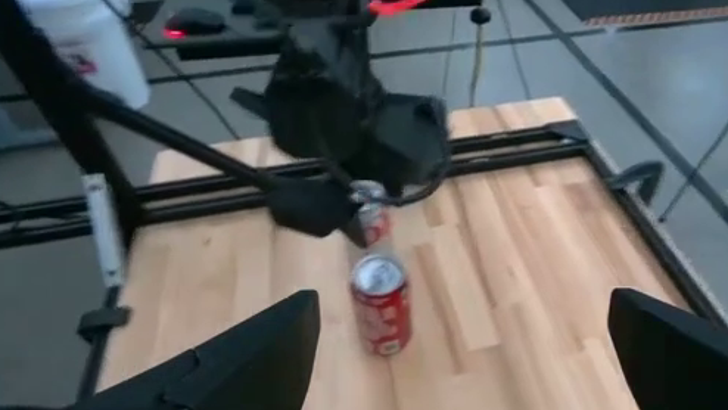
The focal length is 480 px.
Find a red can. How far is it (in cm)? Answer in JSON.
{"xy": [378, 275], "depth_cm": 50.0}
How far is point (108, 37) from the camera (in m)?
2.166
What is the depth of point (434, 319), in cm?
60.3
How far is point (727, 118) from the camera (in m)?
2.420
